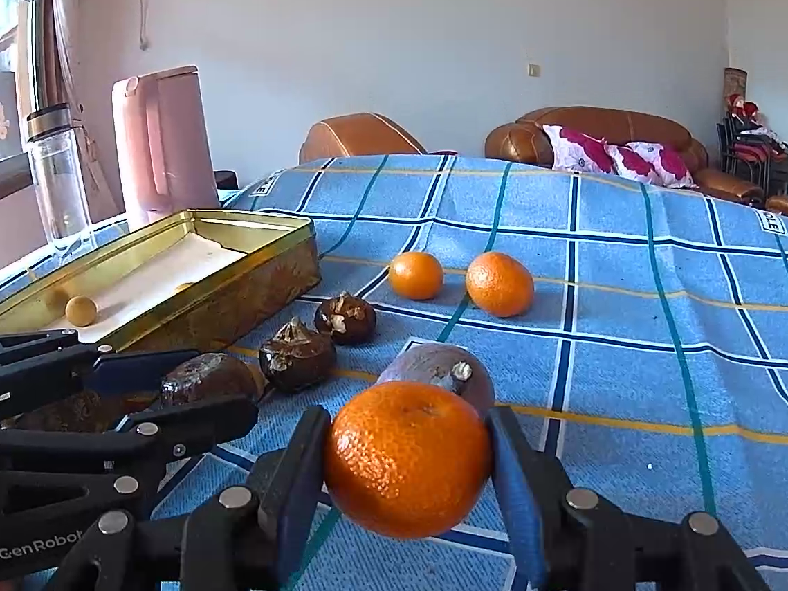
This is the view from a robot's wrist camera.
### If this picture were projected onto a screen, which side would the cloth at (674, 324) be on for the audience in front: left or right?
right

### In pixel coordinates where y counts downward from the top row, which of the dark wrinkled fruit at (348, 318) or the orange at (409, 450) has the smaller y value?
the dark wrinkled fruit

